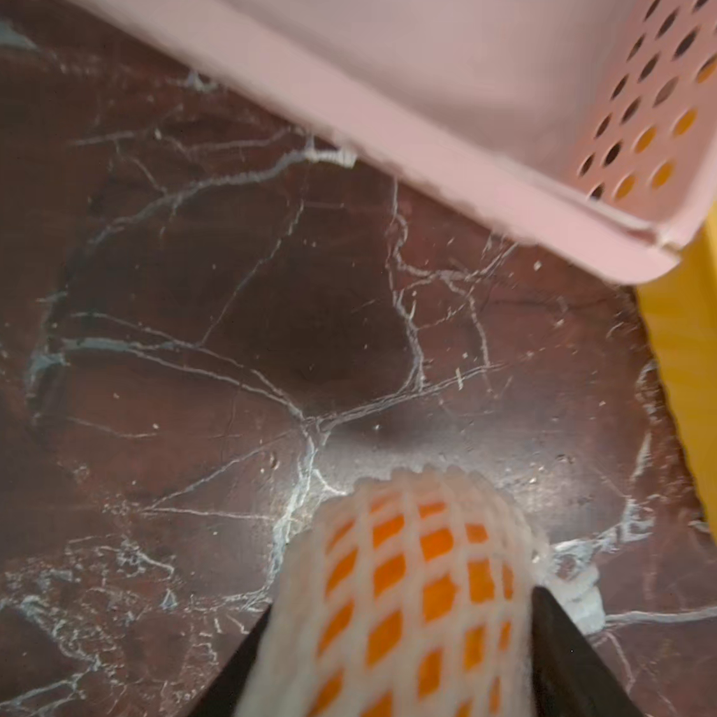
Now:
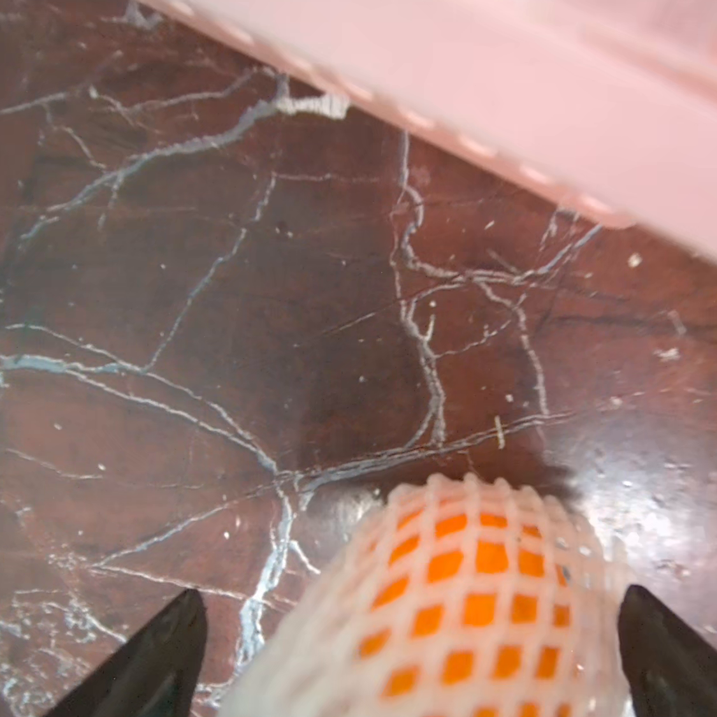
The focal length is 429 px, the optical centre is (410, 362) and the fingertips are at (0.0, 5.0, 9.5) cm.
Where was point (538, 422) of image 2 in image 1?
[483, 371]
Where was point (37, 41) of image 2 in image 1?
[109, 91]
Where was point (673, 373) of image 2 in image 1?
[561, 335]
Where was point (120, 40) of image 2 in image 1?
[182, 97]
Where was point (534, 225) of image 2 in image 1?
[478, 242]
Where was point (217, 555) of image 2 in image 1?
[255, 487]
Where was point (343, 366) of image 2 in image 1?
[353, 338]
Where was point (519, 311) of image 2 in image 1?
[469, 297]
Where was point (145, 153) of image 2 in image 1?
[201, 182]
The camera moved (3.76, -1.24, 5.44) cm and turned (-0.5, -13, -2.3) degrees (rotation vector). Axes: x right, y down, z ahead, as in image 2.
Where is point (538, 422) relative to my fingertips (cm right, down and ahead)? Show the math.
Match in image 1: (483, 371)
Lens distortion: small
Without the rotation = (483, 371) rotated by (0.5, 13, 2.3) degrees = (589, 373)
Disparity in x = 589 - 538 = 51 px
Pixels from centre = 589 - 410 = 179 px
Depth = (focal length * move right - pixels from centre * move ahead) / disparity = (429 * 3.76 - 179 * 5.44) / 51 = (1613.04 - 973.76) / 51 = 639.28 / 51 = 12.5 cm
Right of the camera ~ 3.7 cm
Down from the camera ~ 1.6 cm
Offset = (right, down, depth) - fingertips = (3.7, 1.6, 12.5) - (0.0, 5.0, 9.5) = (3.7, -3.4, 3.0) cm
Would closing now pinch that exact spot? no
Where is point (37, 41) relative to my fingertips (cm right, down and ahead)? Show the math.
Match in image 1: (109, 91)
Lens distortion: small
Without the rotation = (109, 91) rotated by (0.5, 13, 2.3) degrees = (244, 109)
Disparity in x = 244 - 37 = 207 px
Pixels from centre = 244 - 410 = -166 px
Depth = (focal length * move right - pixels from centre * move ahead) / disparity = (429 * 3.76 - (-166) * 5.44) / 207 = (1613.04 - (-903.04)) / 207 = 2516.08 / 207 = 12.2 cm
Right of the camera ~ -10.7 cm
Down from the camera ~ -8.6 cm
Offset = (right, down, depth) - fingertips = (-10.7, -8.6, 12.2) - (0.0, 5.0, 9.5) = (-10.7, -13.6, 2.7) cm
Would closing now pinch that exact spot? no
